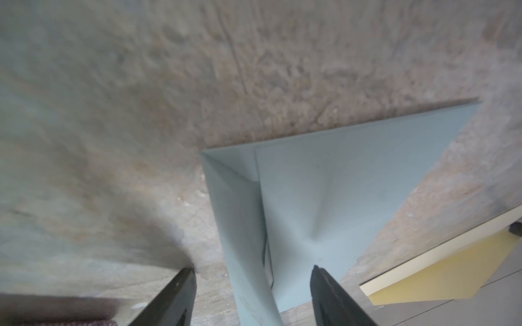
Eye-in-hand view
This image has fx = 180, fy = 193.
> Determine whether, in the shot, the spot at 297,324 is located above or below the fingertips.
Below
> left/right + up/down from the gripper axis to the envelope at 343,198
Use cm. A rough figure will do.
Right 4 cm, up 4 cm
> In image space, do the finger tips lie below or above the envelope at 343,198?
Below
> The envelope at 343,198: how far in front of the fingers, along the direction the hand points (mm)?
10 mm
